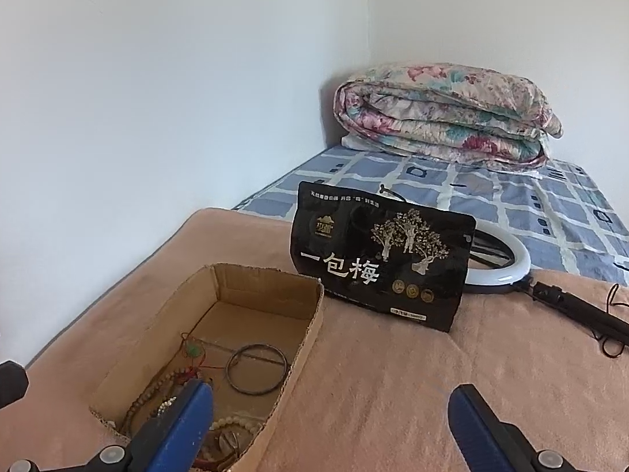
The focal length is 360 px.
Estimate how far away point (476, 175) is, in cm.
95.0
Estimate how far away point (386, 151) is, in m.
1.099
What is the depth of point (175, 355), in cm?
40.0
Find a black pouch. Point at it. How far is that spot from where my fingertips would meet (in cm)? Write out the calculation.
Where the fingertips would meet: at (330, 384), depth ≈ 12.9 cm
Black pouch: at (382, 261), depth ≈ 43.9 cm
Forward = object depth - fingertip depth = 43.9 - 12.9 = 31.0 cm
Right of the fingertips ≈ 6.8 cm
Down from the fingertips ≈ -6.9 cm
Distance = √(forward² + right² + down²) = √(31.0² + 6.8² + (-6.9)²) = 32.5 cm
